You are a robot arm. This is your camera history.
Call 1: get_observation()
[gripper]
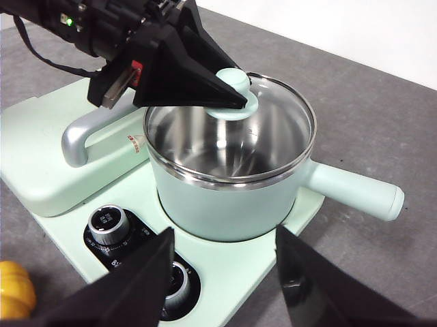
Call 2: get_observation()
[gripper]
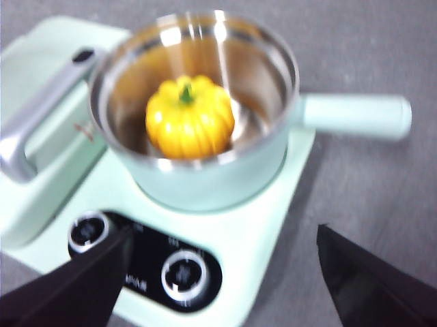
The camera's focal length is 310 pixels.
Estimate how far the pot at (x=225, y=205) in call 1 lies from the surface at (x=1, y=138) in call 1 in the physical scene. About 270 mm.
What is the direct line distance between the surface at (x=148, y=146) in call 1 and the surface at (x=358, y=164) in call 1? Looks like 315 mm.
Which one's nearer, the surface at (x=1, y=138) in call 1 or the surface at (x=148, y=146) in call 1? That would be the surface at (x=148, y=146) in call 1.
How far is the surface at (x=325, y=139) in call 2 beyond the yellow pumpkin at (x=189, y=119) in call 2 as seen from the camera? Around 107 mm deeper.
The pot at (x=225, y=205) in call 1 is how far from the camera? That's 250 mm.
